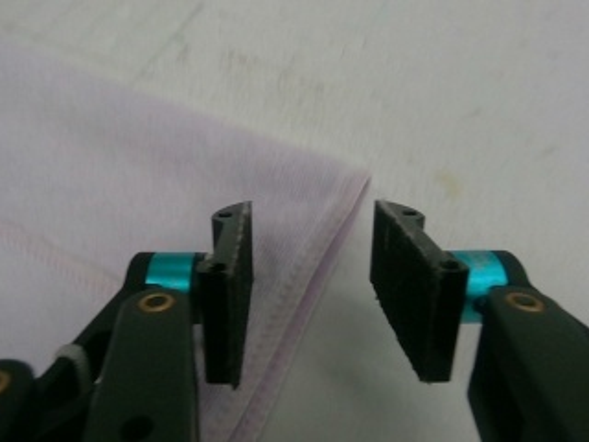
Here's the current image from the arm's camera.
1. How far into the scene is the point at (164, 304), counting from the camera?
67 mm
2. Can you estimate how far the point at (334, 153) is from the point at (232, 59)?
61 mm
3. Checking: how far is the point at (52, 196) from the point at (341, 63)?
117 mm
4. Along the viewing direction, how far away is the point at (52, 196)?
133 mm
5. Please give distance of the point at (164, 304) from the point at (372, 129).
101 mm
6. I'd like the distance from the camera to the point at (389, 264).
89 mm
